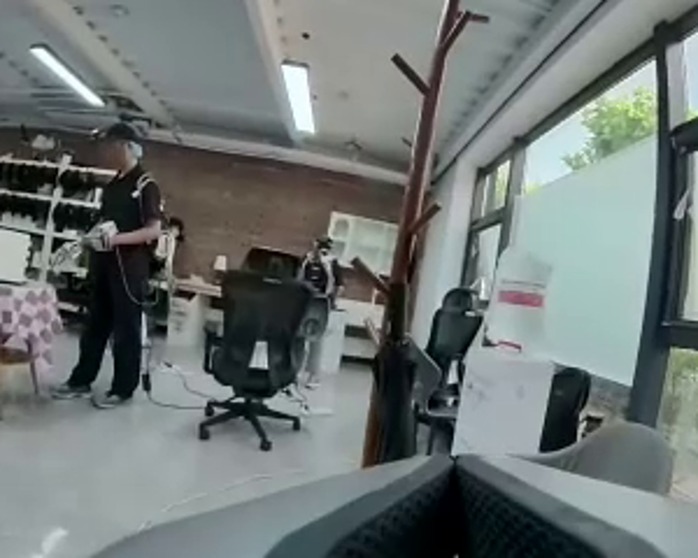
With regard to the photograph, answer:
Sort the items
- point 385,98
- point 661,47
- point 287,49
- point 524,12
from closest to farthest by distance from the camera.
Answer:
point 661,47 → point 524,12 → point 287,49 → point 385,98

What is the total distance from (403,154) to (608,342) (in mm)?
3652

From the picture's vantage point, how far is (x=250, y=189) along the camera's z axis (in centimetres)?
463.6

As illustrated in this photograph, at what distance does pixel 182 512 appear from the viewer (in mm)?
1326

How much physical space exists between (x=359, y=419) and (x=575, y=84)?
2.90 metres

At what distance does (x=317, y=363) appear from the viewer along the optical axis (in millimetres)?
3866

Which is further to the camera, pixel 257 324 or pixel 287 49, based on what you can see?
pixel 287 49

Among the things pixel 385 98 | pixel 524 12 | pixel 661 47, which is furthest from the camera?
pixel 385 98

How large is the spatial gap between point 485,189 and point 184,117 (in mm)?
3992

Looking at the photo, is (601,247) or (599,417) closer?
(599,417)

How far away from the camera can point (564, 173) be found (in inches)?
81.73

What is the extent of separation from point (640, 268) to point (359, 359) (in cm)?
359.6

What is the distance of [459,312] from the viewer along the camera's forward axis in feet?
7.16

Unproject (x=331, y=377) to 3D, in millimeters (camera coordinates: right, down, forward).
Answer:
(-205, 1035, 3708)

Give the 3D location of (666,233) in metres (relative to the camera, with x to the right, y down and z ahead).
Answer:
(1.232, -0.196, 1.019)

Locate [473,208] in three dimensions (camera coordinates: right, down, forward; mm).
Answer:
(1353, -808, 3701)

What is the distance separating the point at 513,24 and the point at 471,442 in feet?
8.26

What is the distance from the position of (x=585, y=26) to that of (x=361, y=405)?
316.5 centimetres

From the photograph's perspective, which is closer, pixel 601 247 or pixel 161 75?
pixel 601 247

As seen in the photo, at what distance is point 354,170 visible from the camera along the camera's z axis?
4580mm

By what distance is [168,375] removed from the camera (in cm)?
296.2

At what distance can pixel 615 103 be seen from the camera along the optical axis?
1561 mm

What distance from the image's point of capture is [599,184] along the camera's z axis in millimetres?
1652
